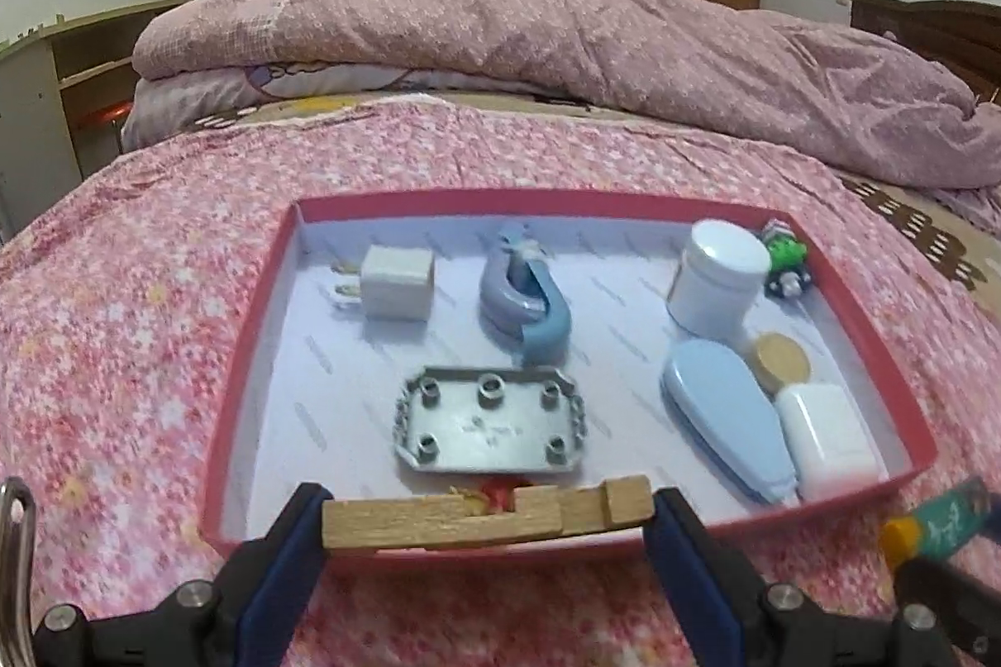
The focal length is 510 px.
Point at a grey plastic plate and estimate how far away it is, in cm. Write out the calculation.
Position in the image: (458, 419)
Opposite edges: (395, 419), (584, 421)
Size in the image = √((584 − 395)² + (421 − 419)²) = 189 px
Actual size ≈ 6.9 cm
Distance from the camera = focal length × actual size ÷ size in the image = 510 × 6.9 ÷ 189 = 18.6 cm
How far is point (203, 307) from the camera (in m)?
0.212
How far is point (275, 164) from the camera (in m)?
0.383
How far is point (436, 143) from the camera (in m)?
0.401
